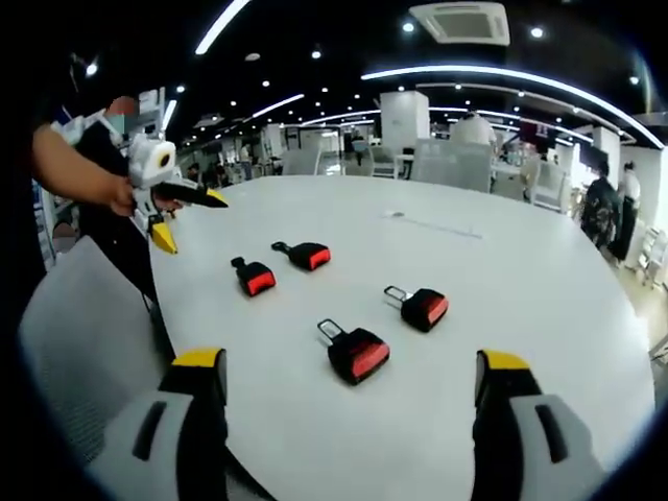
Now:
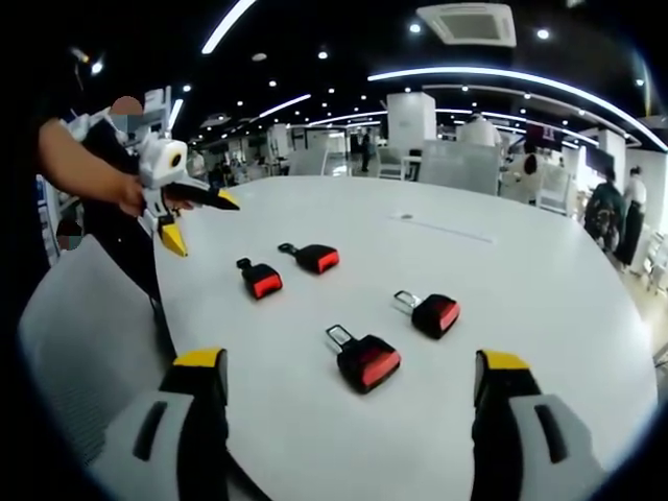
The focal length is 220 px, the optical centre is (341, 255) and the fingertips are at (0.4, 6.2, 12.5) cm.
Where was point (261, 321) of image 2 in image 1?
[255, 319]
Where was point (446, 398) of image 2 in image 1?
[435, 389]
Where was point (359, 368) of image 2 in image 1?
[349, 361]
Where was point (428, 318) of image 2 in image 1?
[416, 312]
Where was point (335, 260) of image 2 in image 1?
[327, 257]
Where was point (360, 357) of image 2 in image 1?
[350, 349]
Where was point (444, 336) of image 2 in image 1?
[432, 329]
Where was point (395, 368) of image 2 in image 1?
[384, 360]
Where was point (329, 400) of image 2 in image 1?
[322, 394]
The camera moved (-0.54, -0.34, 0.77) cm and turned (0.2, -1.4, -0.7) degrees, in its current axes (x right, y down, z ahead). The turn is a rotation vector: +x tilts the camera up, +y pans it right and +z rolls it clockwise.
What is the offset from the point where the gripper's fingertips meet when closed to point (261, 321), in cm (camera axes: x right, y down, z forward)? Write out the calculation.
Same point in image 1: (255, 319)
Lens distortion: small
Without the rotation = (255, 319) rotated by (-0.2, 1.4, 0.7) degrees = (260, 318)
Disparity in y = 318 - 321 = -3 px, too small to triangulate
Estimated depth ≈ 27.1 cm
Right of the camera ≈ -10.6 cm
Down from the camera ≈ 8.8 cm
Offset = (right, down, depth) - fingertips = (-10.6, 8.8, 27.1) - (0.4, 6.2, 12.5) = (-11.0, 2.6, 14.6) cm
Between the fingers? no
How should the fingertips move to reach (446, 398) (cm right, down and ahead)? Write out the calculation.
Same point in image 1: (435, 389)
Lens distortion: too large to triangulate
Estimated depth ≈ 15.7 cm
Right of the camera ≈ 9.8 cm
Down from the camera ≈ 13.3 cm
Offset = (right, down, depth) - fingertips = (9.8, 13.3, 15.7) - (0.4, 6.2, 12.5) = (9.4, 7.1, 3.2) cm
Between the fingers? no
